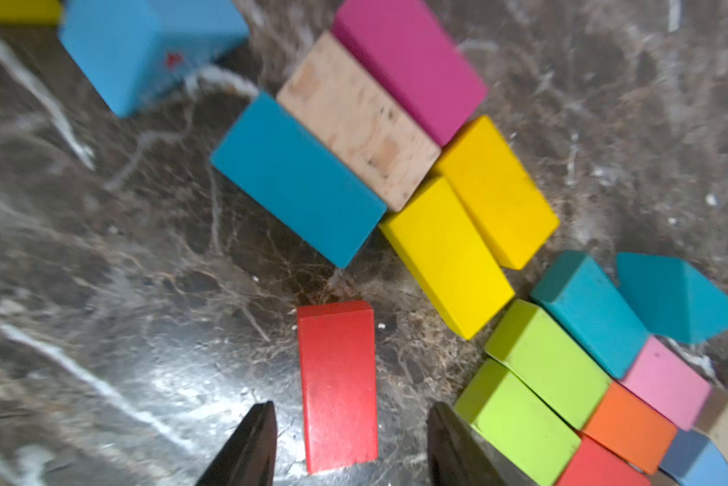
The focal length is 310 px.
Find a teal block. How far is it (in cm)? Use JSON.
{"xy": [575, 293], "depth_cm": 14.3}
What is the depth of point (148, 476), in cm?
12.2
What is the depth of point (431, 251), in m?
0.12
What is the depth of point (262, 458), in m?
0.08
